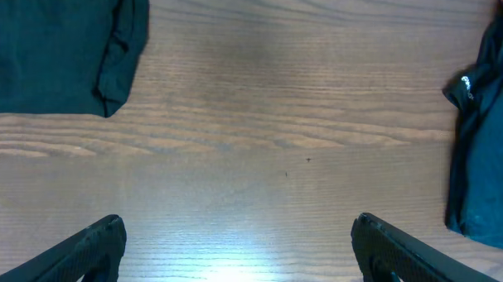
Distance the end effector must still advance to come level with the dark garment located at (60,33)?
Approximately 29.2 centimetres.
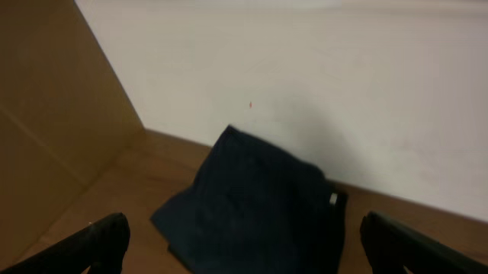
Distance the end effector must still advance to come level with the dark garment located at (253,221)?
Approximately 24.9 centimetres.
